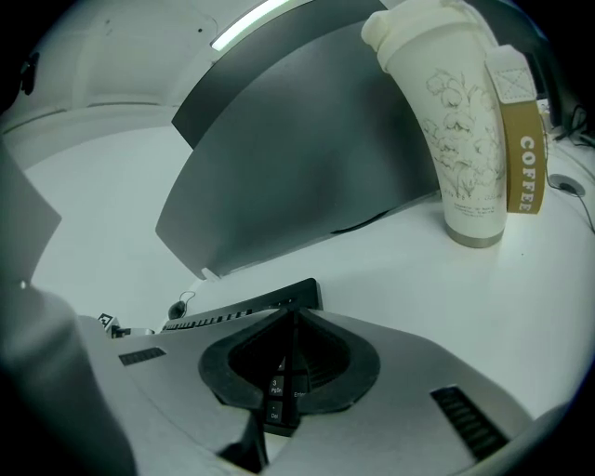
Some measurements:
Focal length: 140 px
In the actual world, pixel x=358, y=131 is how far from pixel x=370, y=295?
18.0 cm.
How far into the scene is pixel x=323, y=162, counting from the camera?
16.5 cm.
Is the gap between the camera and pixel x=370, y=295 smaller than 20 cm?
Yep.
